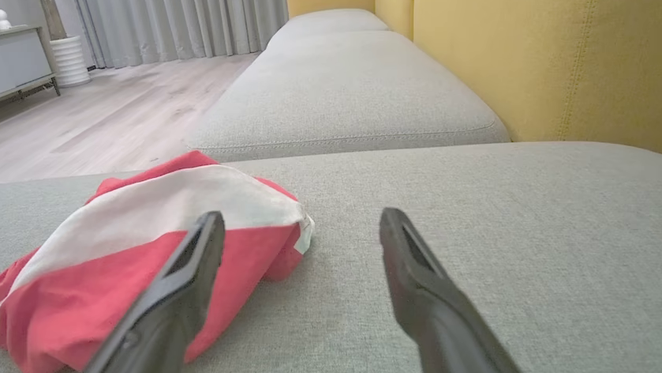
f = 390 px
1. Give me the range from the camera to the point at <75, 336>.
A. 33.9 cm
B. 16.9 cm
B
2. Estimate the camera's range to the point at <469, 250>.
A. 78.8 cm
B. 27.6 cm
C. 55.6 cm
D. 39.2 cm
B
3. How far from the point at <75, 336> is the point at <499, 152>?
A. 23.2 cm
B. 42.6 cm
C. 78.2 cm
B
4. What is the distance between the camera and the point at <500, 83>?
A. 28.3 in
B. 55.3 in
A
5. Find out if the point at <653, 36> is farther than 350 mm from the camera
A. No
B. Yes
B
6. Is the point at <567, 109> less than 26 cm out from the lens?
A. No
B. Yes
A
